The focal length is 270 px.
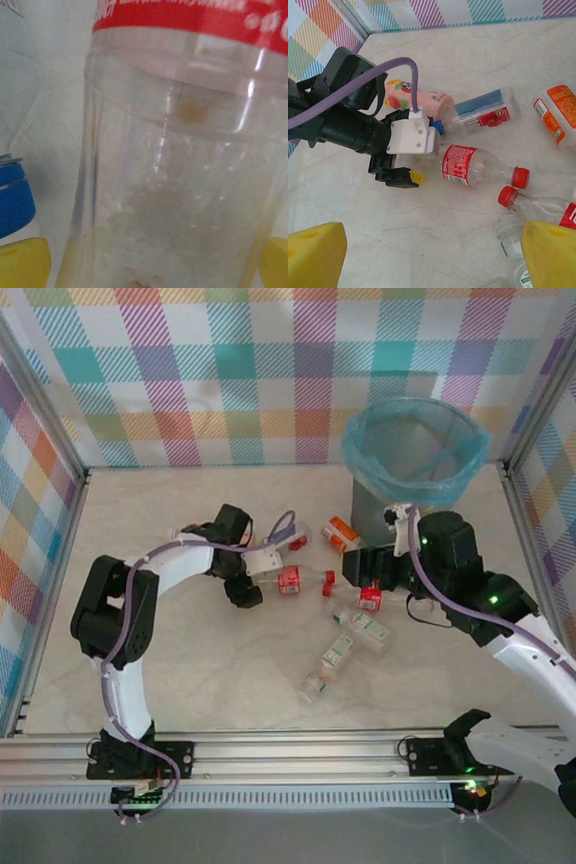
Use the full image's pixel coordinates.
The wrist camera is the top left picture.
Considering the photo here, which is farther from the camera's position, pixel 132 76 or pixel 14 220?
pixel 132 76

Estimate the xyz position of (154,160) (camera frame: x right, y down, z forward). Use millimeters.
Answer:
(4, 7, 109)

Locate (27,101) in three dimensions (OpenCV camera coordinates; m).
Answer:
(-0.049, -0.018, 0.113)

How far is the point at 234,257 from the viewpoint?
0.110 m

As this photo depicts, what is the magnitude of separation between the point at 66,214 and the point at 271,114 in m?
0.095

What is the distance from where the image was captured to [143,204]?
0.366 ft

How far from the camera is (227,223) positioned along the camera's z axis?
0.109 m

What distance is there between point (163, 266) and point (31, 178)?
0.069 meters

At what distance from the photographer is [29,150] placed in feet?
0.377

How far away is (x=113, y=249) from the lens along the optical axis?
11.4 centimetres

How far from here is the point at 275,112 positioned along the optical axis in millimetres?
105

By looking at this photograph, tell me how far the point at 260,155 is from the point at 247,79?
0.101 ft

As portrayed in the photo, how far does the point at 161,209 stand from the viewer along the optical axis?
11.1cm

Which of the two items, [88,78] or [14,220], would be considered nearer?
[14,220]

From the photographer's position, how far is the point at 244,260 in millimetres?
110

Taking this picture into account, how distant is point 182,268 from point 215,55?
89mm
